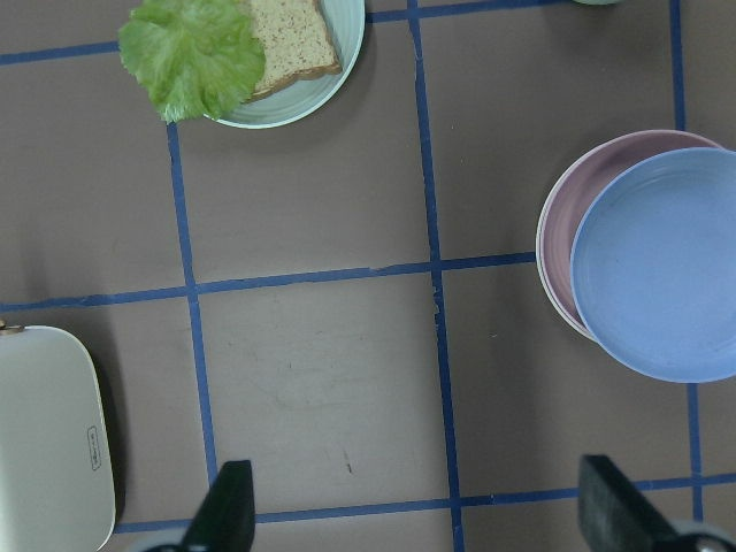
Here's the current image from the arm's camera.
Suppose you drive the end effector forward by 50 cm. Would you still come up short of the light blue plate at x=652, y=261? Write 1 for yes and 0 for no. 0
Tell me how much farther the gripper must advance to line up with the pink plate at x=589, y=175. Give it in cm. Digits only. 35.1
Side of the pink plate at x=589, y=175 with respect to the end effector: left or right? right
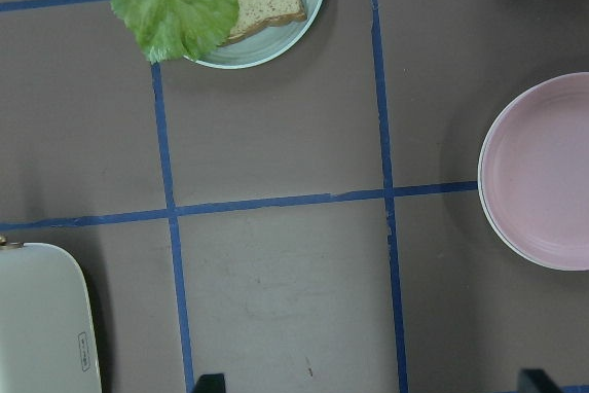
Suppose you drive the end effector forward by 20 cm. Would you still come up short of the pink plate at x=567, y=173? Write 1 for yes and 0 for no. 1
Tell me how much farther the gripper must advance to line up with the light blue plate at x=272, y=41. Give it in cm. Digits only. 37.3
Side of the light blue plate at x=272, y=41 with respect to the end effector: left or right? left
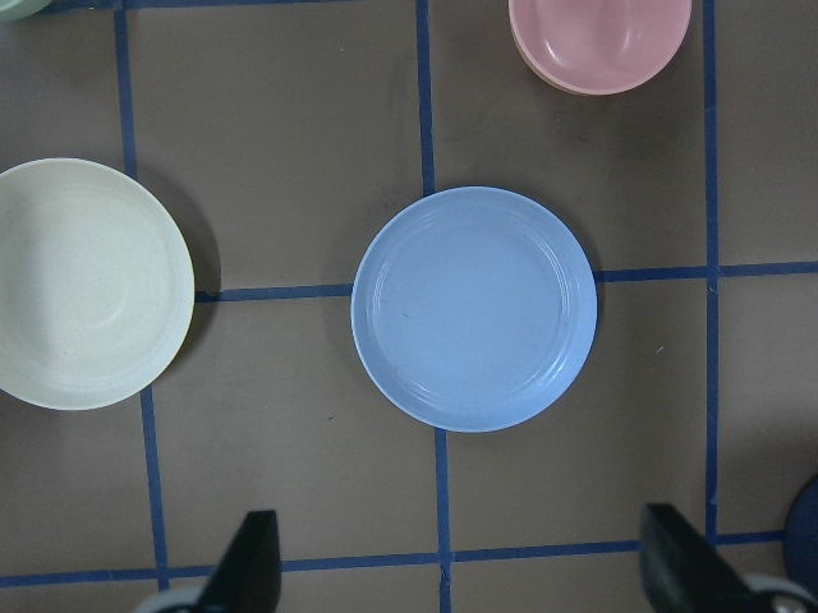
Suppose you drive the end effector forward by 60 cm. Would you still come up short of the pink plate at x=583, y=45? Write 1 for yes and 0 for no. 0
Tell me how much farther the gripper must advance to line up with the light blue plate at x=476, y=293. Give it in cm. Digits only. 34.5
Side of the pink plate at x=583, y=45 with respect to the end effector: left or right? right
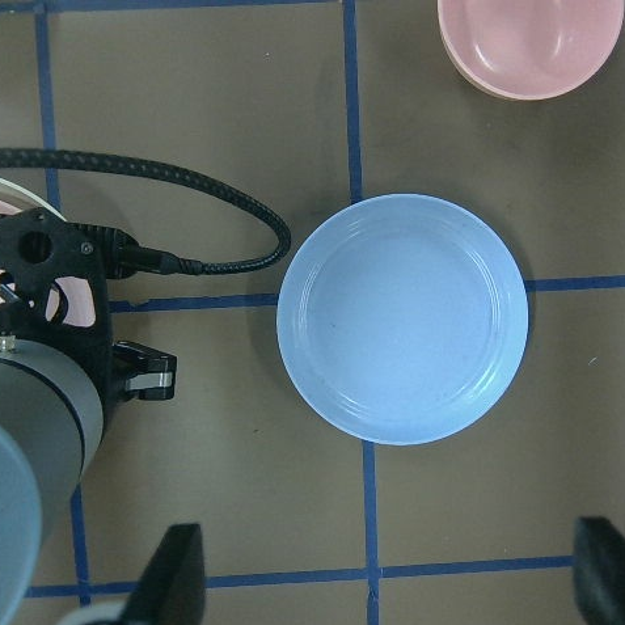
Suppose you drive the end effector forward by 60 cm. Would you still come up short of the pink plate at x=522, y=49? Write 1 for yes and 0 for no. 0
Tell me how much farther the gripper must advance to line up with the light blue plate at x=405, y=311. Give it in cm. Digits only. 34.4
Side of the light blue plate at x=405, y=311 with respect to the end effector: left or right? right
